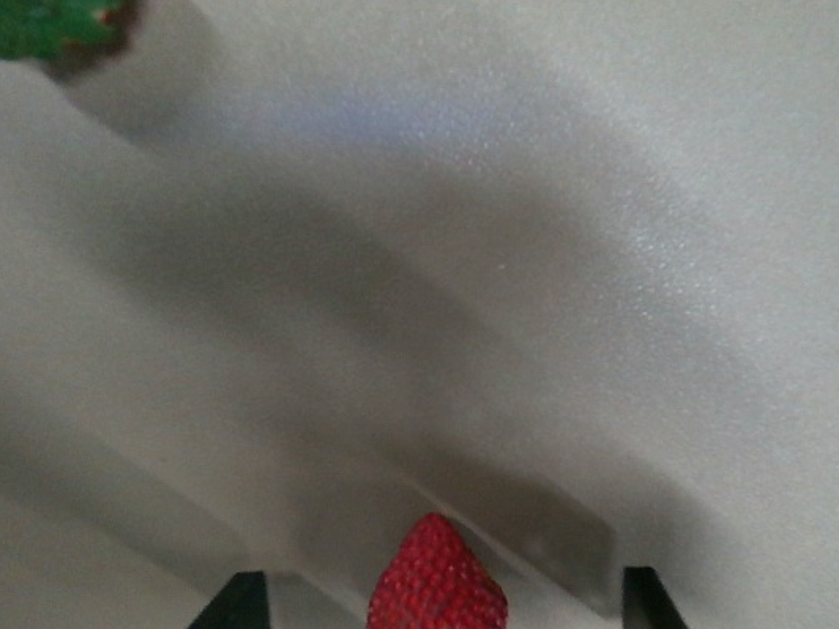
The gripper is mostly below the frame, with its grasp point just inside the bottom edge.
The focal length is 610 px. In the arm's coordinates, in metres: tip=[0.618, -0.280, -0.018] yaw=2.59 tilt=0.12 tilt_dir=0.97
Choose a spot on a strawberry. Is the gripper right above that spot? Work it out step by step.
Strawberry: at (437, 606)
Where the gripper would land: (447, 602)
Gap right in the picture ≈ 0.000 m
Gap up in the picture ≈ 0.020 m
Picture right, in the arm's axes = (cos(yaw), sin(yaw)) = (cos(2.59), sin(2.59)) = (-0.852, 0.524)
Picture up, in the arm's axes = (-sin(yaw), cos(yaw)) = (-0.524, -0.852)
Move = gap right × picture right + gap up × picture up = 0.000 × (-0.852, 0.524) + 0.020 × (-0.524, -0.852) = (-0.010, -0.017) m
New position = tip + move = (0.618, -0.280) + (-0.010, -0.017) = (0.608, -0.297) m
Distance to move = √((-0.010)² + (-0.017)²) = 0.01972 m
Lined up (within 0.02 m)? 0.01972 < 0.02, so yes
